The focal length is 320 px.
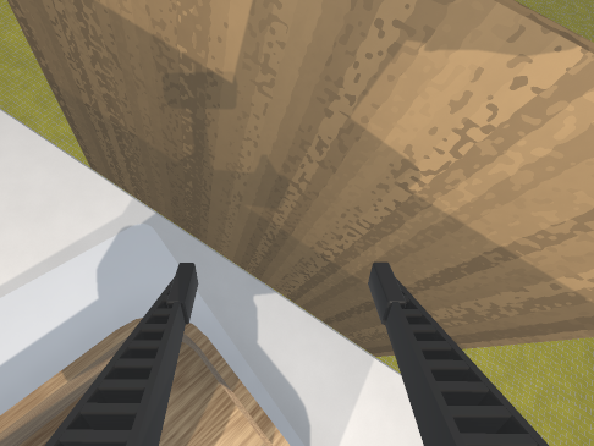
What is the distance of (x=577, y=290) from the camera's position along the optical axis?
53.6 cm

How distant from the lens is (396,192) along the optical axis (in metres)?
0.548

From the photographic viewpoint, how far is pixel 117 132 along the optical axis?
33.70 inches

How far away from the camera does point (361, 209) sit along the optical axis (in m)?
0.623

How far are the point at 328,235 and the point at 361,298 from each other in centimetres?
26.8

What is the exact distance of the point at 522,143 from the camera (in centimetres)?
40.0

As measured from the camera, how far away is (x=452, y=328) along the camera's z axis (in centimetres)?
80.0

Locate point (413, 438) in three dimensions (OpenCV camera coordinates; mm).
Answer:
(89, 166, 267)

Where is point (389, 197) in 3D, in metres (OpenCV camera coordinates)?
(0.152, -0.044, 0.565)

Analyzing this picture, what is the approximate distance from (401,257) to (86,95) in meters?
0.866

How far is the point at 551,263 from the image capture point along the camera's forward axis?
0.518m

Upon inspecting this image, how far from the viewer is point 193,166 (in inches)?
31.49

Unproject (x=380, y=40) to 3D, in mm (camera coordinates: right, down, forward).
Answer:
(94, -208, 377)

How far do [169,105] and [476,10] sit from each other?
550 mm

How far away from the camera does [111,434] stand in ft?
0.245
